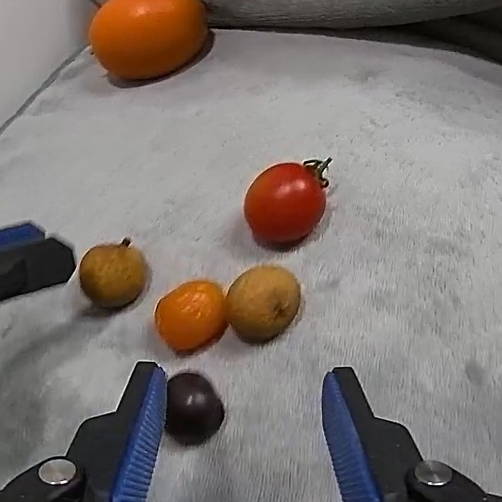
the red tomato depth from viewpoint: 0.188 m.
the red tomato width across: 0.032 m.
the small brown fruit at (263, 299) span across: 0.028 m.
